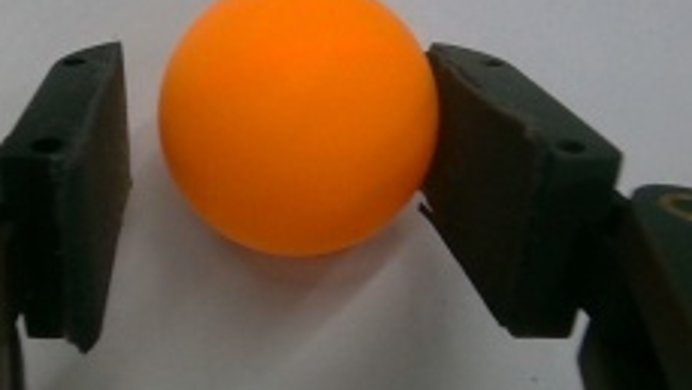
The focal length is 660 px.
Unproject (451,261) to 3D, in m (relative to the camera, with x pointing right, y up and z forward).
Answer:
(0.017, -0.011, 0.116)

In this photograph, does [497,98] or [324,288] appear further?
[324,288]

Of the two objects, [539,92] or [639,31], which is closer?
[539,92]

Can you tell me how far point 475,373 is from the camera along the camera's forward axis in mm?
111

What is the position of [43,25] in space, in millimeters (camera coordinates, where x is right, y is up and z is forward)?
(-56, 31, 112)

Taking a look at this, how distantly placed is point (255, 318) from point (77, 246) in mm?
42

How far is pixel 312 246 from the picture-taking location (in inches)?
3.60

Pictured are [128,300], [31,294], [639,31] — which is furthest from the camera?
[639,31]

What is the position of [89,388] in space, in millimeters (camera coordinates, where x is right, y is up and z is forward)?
(-39, -30, 97)

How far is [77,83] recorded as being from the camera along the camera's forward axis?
3.18 inches

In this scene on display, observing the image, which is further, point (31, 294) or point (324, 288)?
point (324, 288)

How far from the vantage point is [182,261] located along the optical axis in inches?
4.16

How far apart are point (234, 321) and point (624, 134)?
80mm

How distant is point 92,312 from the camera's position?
74 millimetres

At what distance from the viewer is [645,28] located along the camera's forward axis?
5.48 inches

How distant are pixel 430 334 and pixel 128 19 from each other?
0.252ft

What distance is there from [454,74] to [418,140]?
1.3cm

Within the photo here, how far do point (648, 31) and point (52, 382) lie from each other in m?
0.128

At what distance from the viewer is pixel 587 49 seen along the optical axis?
0.442ft

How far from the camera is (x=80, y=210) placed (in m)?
0.068

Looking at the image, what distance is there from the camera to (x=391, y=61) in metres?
0.085

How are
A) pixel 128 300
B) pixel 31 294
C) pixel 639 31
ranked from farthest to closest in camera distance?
pixel 639 31 → pixel 128 300 → pixel 31 294

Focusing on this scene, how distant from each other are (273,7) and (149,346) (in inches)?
2.17
